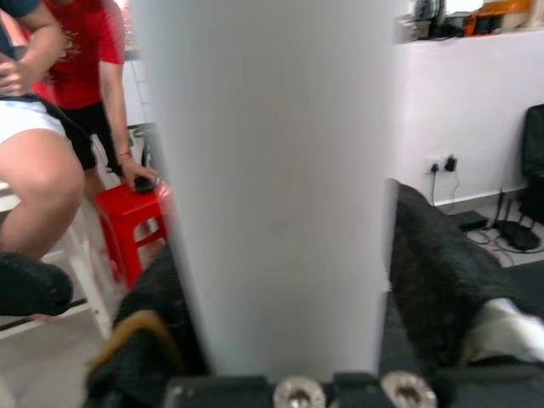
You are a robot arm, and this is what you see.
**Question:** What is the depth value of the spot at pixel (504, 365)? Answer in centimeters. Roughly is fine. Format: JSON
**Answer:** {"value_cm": 6}

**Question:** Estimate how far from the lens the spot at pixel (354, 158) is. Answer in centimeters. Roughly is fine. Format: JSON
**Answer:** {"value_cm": 6}

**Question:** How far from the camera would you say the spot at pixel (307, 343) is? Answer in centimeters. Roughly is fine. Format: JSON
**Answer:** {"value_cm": 6}

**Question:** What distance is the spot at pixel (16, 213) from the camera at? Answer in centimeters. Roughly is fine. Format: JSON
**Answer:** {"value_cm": 73}

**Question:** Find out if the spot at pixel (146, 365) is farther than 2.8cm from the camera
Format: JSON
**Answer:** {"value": true}

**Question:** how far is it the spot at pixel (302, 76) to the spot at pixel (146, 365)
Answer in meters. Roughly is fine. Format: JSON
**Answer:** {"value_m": 0.06}

